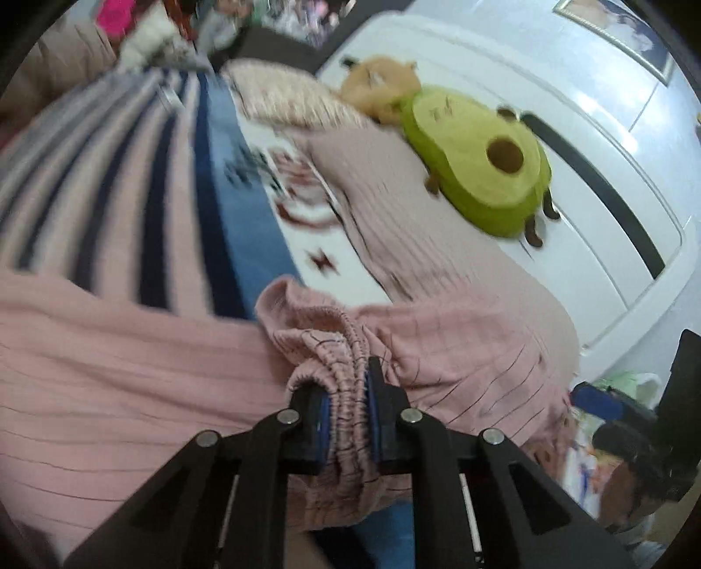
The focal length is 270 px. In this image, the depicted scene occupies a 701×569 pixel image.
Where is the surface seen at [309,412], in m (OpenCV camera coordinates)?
(-0.013, 0.038, 0.081)

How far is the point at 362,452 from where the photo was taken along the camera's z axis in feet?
0.280

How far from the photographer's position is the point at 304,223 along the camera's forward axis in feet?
1.077

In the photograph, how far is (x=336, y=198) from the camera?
401 millimetres

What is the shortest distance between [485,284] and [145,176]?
443mm

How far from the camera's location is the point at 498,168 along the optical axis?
414 millimetres

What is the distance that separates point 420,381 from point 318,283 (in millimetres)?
155

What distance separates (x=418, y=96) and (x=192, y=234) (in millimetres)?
528

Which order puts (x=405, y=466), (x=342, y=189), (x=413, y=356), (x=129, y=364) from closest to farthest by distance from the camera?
(x=405, y=466), (x=129, y=364), (x=413, y=356), (x=342, y=189)

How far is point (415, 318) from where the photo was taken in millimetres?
180

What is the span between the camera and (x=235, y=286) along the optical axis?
218 mm

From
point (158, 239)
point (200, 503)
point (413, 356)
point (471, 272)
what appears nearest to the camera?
point (200, 503)

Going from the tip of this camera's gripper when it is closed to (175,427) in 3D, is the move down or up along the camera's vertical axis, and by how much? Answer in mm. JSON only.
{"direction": "down", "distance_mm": 33}

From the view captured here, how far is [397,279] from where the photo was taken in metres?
0.310

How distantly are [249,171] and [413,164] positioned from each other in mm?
299

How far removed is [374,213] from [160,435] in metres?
0.339

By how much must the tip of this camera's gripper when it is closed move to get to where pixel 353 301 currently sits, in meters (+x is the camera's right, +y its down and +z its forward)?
(0.006, -0.028, 0.152)

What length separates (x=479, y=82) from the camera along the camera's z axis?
529mm

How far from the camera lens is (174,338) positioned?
0.451 feet

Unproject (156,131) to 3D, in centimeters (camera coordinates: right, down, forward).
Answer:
(-31.3, -26.7, 29.3)

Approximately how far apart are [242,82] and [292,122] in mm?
310

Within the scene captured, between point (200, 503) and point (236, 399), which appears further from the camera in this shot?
point (236, 399)

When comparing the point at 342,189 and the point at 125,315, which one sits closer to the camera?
the point at 125,315

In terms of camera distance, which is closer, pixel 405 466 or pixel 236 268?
pixel 405 466

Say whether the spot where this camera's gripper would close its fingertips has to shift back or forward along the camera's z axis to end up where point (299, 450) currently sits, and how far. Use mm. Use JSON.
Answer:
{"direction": "back", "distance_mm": 65}

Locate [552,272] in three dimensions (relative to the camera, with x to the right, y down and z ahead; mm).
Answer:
(469, -52, 487)

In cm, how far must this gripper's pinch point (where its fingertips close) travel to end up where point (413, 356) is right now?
5.4
